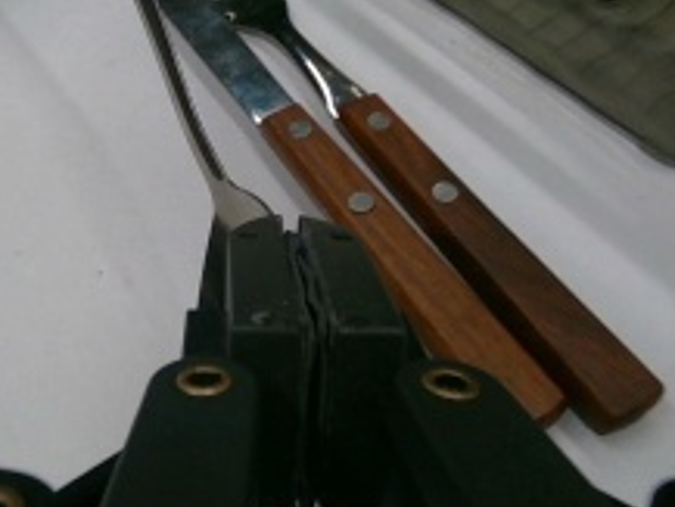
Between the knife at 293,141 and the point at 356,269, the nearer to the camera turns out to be the point at 356,269.
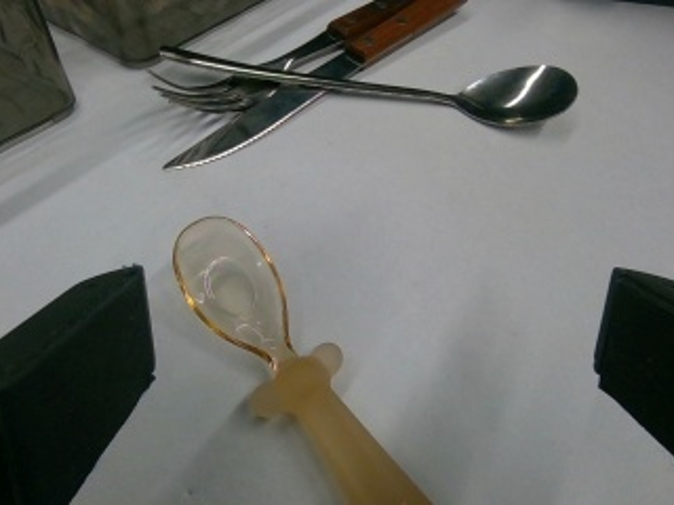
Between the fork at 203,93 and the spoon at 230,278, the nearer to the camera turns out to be the spoon.
